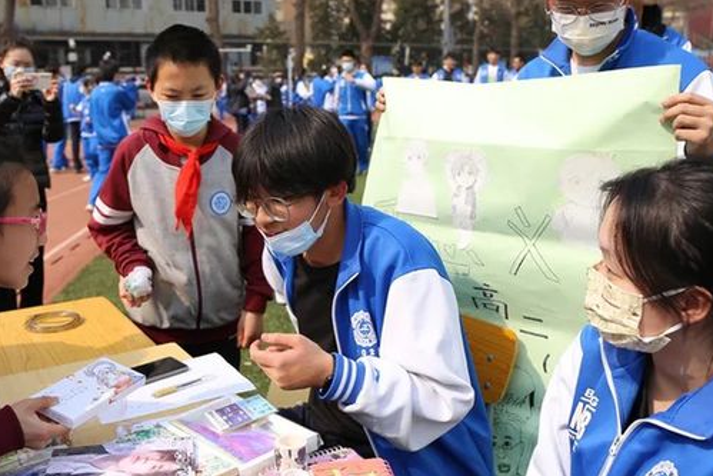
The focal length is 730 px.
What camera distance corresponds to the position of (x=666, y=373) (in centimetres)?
162

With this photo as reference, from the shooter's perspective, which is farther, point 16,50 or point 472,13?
point 472,13

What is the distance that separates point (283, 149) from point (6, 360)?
4.60ft

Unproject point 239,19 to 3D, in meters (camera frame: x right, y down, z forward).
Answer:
(-7.96, -14.74, 49.97)

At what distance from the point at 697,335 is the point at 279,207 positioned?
106 cm

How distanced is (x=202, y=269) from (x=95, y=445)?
110 cm

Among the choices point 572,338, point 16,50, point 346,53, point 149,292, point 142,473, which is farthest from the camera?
point 346,53

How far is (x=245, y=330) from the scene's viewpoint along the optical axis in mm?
2885

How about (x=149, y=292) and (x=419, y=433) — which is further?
(x=149, y=292)

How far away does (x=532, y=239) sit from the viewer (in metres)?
2.31

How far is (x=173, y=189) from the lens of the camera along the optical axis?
2871mm

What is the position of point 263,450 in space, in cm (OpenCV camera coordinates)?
(-24, 54, 184)

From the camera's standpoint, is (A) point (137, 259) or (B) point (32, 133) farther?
(B) point (32, 133)

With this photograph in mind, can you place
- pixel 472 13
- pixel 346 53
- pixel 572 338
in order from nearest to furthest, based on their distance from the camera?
pixel 572 338
pixel 346 53
pixel 472 13

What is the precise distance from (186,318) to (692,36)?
29.4 meters

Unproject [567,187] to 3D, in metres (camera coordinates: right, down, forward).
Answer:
(0.62, -0.14, 2.21)

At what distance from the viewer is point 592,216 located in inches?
85.8

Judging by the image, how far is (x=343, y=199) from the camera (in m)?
2.08

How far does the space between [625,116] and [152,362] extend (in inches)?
64.0

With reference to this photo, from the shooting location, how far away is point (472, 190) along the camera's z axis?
2.42 meters

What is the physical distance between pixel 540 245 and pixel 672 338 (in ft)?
2.51

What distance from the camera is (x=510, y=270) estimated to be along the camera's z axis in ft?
7.69

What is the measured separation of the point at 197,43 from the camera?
2873 mm
